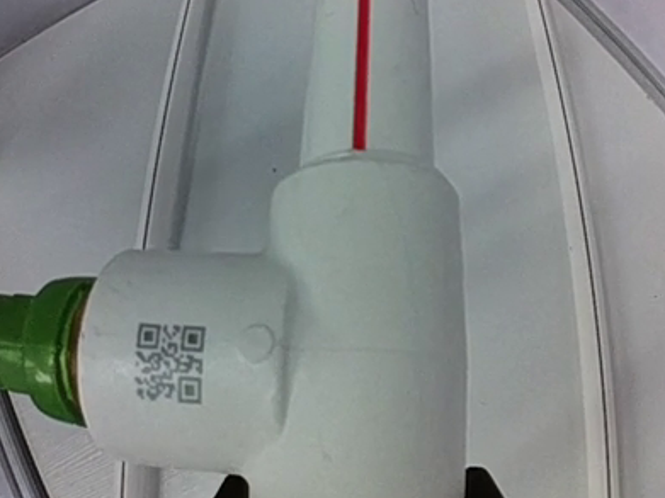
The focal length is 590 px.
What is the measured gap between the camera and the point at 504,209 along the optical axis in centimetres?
50.7

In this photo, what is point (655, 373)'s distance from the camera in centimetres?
44.5

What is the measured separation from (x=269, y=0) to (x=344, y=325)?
60.9 cm

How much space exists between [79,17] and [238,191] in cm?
33.5

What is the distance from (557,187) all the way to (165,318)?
1.606 ft

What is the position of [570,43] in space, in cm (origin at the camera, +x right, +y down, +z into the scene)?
(25.4, -21.7, 56.3)

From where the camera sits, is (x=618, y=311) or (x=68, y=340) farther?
(x=618, y=311)

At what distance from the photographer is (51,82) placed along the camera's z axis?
60.5 centimetres

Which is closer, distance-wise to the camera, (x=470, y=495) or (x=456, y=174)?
(x=470, y=495)

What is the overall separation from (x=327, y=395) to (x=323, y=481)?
1.2cm

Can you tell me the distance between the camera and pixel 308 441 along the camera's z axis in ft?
0.248

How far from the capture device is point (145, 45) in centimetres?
60.8

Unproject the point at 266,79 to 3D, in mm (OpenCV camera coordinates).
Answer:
(-68, -172, 576)

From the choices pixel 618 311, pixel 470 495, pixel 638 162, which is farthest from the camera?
pixel 638 162

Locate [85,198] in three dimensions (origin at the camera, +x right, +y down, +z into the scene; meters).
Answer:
(-0.246, -0.047, 0.549)

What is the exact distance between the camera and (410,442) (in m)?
0.075

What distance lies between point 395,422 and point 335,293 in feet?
0.064

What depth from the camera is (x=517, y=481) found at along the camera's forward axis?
0.429 m

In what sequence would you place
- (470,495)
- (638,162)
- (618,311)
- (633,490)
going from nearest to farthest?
(470,495), (633,490), (618,311), (638,162)

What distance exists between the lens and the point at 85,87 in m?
0.597

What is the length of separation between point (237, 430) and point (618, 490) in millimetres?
455

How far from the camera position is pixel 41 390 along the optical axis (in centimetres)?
8.9

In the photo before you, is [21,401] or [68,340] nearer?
[68,340]
